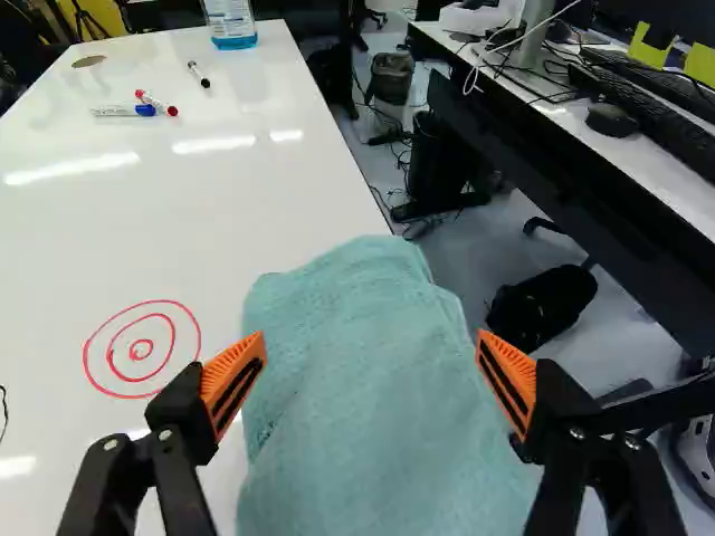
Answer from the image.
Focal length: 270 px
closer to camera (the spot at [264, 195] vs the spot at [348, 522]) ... the spot at [348, 522]
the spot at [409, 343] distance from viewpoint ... 19.3 centimetres
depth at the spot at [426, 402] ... 17.3 centimetres
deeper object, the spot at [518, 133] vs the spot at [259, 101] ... the spot at [518, 133]
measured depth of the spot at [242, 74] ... 56.3 centimetres
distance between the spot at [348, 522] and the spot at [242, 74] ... 75.1 centimetres
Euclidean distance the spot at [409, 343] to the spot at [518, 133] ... 59.8 centimetres
